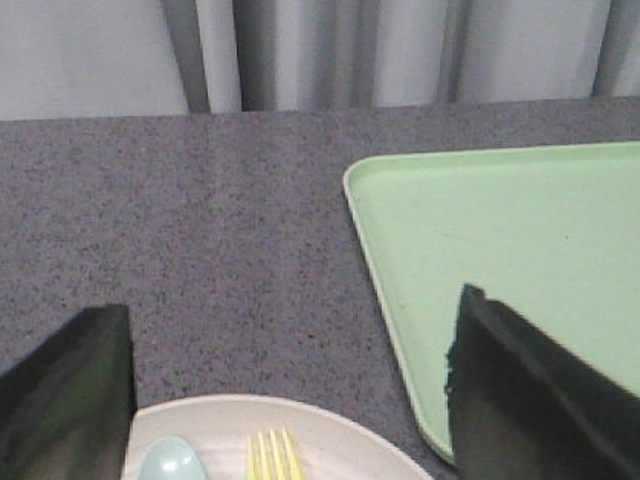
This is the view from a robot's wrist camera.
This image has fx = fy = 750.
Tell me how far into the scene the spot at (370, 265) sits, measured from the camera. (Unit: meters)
The spot at (370, 265) sits 0.441 m from the camera.

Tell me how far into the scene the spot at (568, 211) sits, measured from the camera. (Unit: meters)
The spot at (568, 211) sits 0.510 m from the camera.

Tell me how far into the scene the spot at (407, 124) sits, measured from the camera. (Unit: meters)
The spot at (407, 124) sits 0.615 m from the camera.

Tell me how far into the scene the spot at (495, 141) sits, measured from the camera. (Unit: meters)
The spot at (495, 141) sits 0.594 m from the camera.

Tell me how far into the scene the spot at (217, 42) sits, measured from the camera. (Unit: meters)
The spot at (217, 42) sits 0.588 m from the camera.

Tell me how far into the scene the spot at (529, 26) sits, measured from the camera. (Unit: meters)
The spot at (529, 26) sits 0.625 m from the camera.

